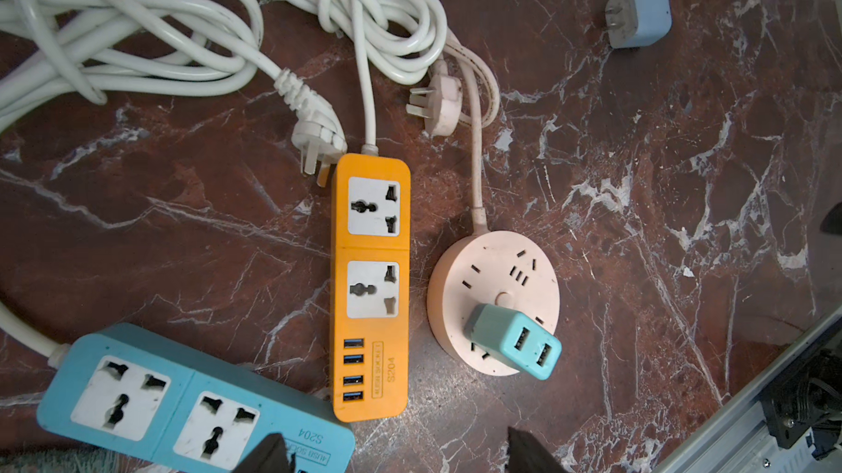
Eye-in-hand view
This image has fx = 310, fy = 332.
how far forward must the claw go to be level with the teal plug Answer: 0.087 metres.
Where does the teal plug sit, left or right, with respect to the gripper? Answer: Right.
State the distance between the gripper fingertips and the round socket. Answer: 0.161 metres.
What's the remaining forward stroke to the teal charger near column 141, row 396? Answer: 0.056 metres.
Should the hand be moved left or right to match up with the teal charger near column 141, row 396? Answer: Left.
